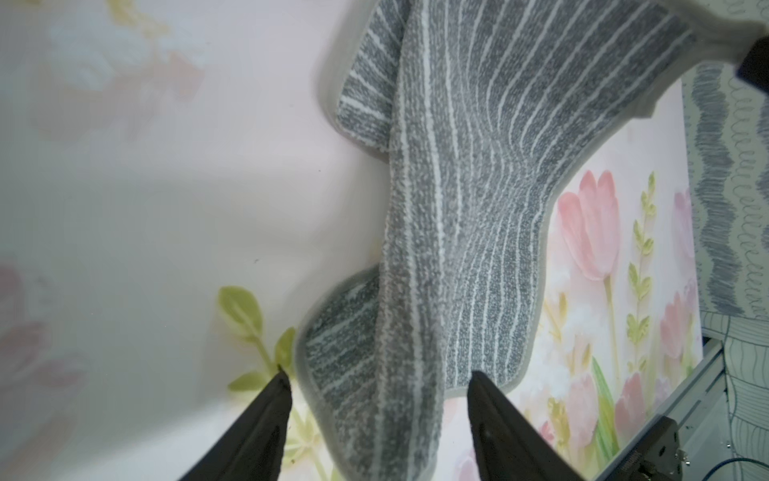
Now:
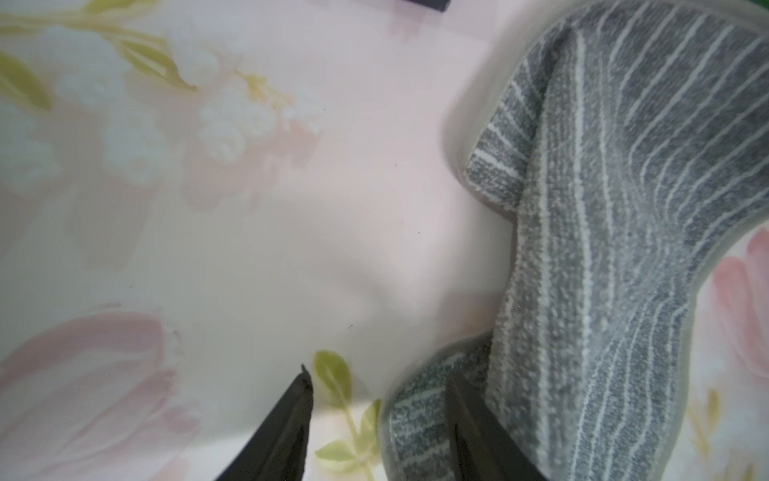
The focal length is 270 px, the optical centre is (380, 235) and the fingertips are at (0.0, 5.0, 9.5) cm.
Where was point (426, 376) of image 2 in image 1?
[331, 311]
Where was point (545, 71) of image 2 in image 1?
[403, 19]
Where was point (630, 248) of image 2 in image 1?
[476, 167]
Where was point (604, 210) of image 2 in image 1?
[451, 137]
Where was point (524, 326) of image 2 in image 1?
[396, 242]
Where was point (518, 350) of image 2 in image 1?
[393, 263]
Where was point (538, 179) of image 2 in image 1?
[399, 117]
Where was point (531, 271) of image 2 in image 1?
[398, 197]
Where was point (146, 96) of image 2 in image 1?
out of view
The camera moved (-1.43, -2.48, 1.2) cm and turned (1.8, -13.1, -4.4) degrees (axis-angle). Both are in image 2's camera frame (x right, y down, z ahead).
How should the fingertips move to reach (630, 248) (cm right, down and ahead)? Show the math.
In image 1: (476, 167)
Lens distortion: small, but non-square pixels can throw off triangulation
Depth ~ 10.5 cm
Right of the camera = (x - centre x) * depth / focal length = (630 - 380) * 10.5 / 270 = 9.7 cm
Down from the camera = (y - centre y) * depth / focal length = (248 - 235) * 10.5 / 270 = 0.5 cm
From the fingertips = (right, down, depth) - fingertips = (9.7, 0.5, 10.5) - (0.0, 5.0, 9.5) = (9.7, -4.5, 1.0) cm
Between the fingers? no
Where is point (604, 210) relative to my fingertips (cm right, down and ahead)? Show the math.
In image 1: (451, 137)
Lens distortion: small, but non-square pixels can throw off triangulation
Depth ~ 9.9 cm
Right of the camera = (x - centre x) * depth / focal length = (604 - 380) * 9.9 / 270 = 8.2 cm
Down from the camera = (y - centre y) * depth / focal length = (210 - 235) * 9.9 / 270 = -0.9 cm
From the fingertips = (right, down, depth) - fingertips = (8.2, -0.9, 9.9) - (0.0, 5.0, 9.5) = (8.2, -5.9, 0.4) cm
Between the fingers? no
